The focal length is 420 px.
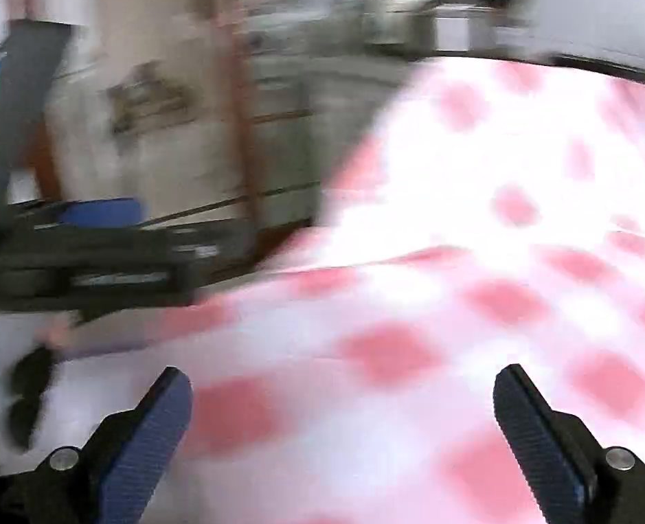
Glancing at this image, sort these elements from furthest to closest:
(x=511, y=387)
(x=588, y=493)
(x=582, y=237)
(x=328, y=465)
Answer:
(x=582, y=237), (x=328, y=465), (x=511, y=387), (x=588, y=493)

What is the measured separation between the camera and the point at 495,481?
7.47 inches

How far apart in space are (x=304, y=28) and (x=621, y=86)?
131.7 centimetres

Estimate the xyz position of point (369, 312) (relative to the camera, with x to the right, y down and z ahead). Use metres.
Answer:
(0.036, 0.039, 0.325)

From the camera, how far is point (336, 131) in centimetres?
138.9

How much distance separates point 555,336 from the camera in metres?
0.280

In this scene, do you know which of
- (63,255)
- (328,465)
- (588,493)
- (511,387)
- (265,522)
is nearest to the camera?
(588,493)

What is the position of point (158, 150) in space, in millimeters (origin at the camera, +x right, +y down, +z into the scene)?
(-624, -417, 1482)

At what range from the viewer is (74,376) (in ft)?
0.917

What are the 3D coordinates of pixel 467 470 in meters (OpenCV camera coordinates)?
(0.077, 0.113, 0.199)

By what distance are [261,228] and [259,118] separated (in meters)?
0.463

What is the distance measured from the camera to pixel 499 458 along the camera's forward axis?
0.202 meters

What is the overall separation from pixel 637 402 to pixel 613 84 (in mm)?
439

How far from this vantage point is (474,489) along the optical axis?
0.188 m

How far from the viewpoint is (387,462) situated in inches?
8.28

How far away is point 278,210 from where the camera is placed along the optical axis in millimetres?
1777

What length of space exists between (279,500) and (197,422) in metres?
0.076

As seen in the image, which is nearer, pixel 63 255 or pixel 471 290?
pixel 63 255

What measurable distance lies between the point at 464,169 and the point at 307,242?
0.541ft

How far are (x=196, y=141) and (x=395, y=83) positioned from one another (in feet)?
2.830

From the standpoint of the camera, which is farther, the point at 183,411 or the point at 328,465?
the point at 328,465

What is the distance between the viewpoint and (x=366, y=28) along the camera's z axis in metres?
1.449

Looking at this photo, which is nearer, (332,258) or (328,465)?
(328,465)
